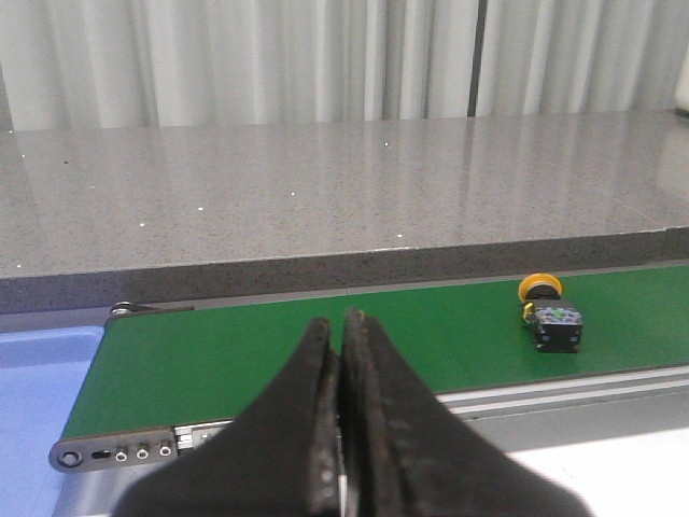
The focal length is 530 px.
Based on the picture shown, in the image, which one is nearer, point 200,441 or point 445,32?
point 200,441

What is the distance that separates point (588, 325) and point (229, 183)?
1.699ft

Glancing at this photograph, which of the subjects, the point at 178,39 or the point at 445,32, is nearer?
the point at 178,39

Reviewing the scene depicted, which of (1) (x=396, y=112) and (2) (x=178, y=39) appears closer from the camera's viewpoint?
(2) (x=178, y=39)

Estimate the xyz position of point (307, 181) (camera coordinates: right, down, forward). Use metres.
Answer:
(-0.057, -0.079, 0.788)

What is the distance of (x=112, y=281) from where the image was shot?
0.535m

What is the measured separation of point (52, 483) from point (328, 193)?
459 millimetres

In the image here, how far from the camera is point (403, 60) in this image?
1160 mm

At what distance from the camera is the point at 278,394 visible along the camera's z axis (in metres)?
0.084

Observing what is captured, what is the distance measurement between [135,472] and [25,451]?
97 millimetres

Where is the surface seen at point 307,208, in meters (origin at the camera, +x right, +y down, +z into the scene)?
(-0.049, -0.034, 0.684)

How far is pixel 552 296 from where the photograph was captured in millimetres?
488

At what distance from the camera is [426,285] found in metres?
0.594

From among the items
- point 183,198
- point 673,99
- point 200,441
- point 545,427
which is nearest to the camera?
point 200,441

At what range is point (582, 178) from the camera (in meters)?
0.788

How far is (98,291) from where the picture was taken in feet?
1.761

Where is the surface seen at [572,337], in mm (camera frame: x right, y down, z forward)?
(186, 85, 437)

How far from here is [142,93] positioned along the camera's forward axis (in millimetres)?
1109

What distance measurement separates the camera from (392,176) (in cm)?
80.7

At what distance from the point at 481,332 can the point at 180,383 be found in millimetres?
257

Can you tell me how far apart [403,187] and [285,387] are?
2.242ft

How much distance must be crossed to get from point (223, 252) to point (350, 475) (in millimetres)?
484

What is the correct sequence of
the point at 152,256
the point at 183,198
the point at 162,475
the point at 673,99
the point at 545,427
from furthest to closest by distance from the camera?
the point at 673,99 > the point at 183,198 > the point at 152,256 > the point at 545,427 > the point at 162,475
